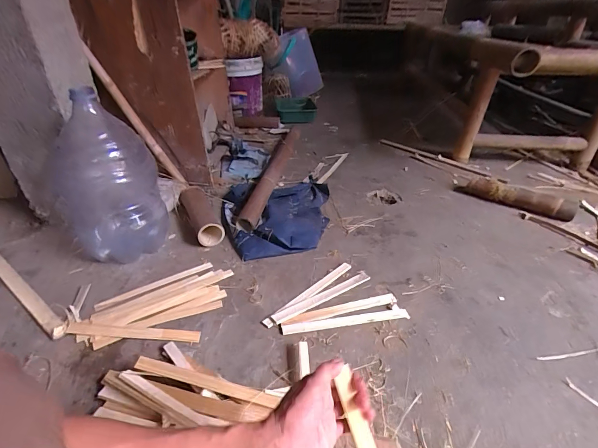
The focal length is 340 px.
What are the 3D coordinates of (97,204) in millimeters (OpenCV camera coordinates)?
(-621, -59, 1031)

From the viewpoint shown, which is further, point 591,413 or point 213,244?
point 213,244

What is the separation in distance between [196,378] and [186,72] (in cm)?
112.7

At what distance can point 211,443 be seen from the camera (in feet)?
1.072

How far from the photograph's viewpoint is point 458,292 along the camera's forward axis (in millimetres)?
860

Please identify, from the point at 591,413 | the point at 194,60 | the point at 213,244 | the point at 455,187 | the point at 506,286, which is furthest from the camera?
the point at 194,60

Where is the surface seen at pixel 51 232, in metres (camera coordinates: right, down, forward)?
(-0.855, 0.031, 1.157)

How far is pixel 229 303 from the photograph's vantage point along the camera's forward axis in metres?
0.854

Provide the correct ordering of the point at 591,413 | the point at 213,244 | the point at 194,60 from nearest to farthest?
1. the point at 591,413
2. the point at 213,244
3. the point at 194,60

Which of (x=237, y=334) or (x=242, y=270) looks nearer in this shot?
(x=237, y=334)

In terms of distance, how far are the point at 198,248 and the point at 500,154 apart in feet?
4.529

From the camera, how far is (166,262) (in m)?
1.019

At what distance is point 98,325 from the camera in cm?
78.3

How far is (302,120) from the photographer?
2216 millimetres

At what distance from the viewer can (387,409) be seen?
624 millimetres

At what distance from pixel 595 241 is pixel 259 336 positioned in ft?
3.526

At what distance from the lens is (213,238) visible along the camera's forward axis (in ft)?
3.520

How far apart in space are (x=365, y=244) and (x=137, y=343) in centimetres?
66.8

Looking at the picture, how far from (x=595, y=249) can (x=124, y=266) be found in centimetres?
139.8

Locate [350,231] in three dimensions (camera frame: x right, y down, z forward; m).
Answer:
(0.170, 0.026, 1.102)

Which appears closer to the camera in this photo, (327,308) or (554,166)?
(327,308)

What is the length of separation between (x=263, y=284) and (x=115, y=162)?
0.510 m

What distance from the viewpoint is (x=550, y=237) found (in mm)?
1049
